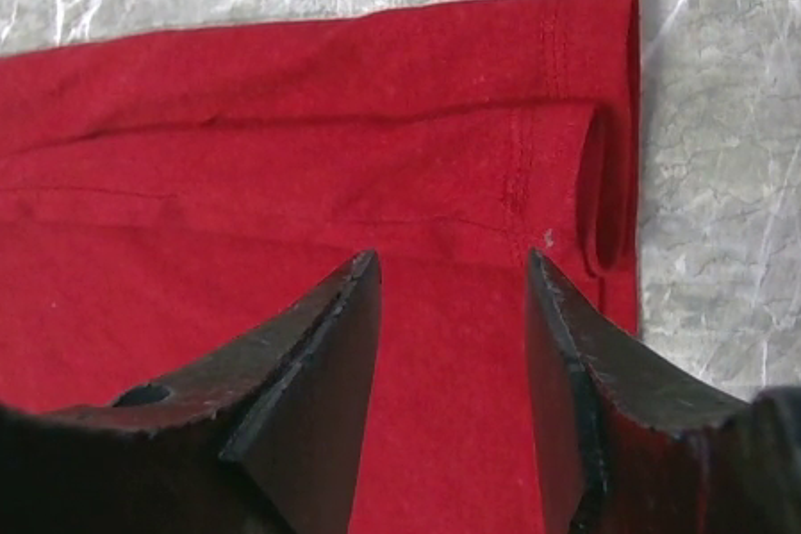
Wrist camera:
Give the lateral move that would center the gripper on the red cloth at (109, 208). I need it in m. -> 0.146 to the left
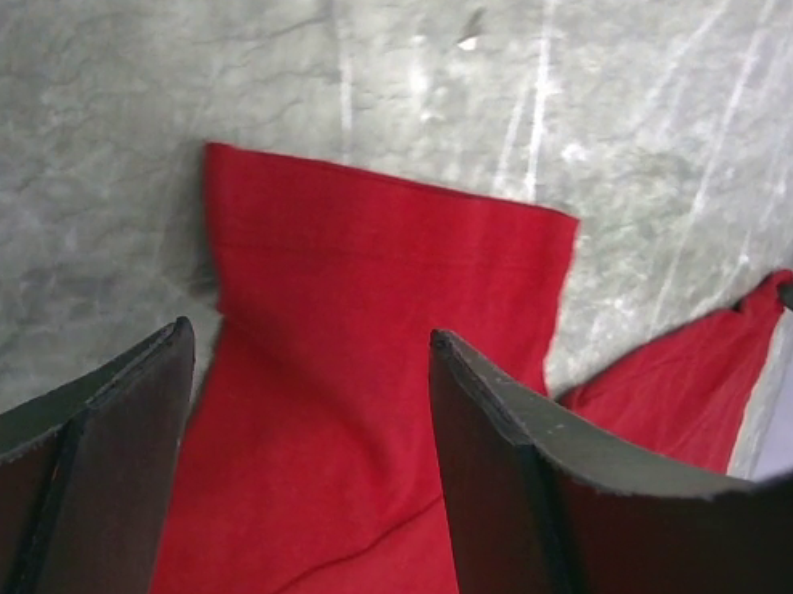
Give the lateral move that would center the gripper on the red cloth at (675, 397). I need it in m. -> 0.236 to the right
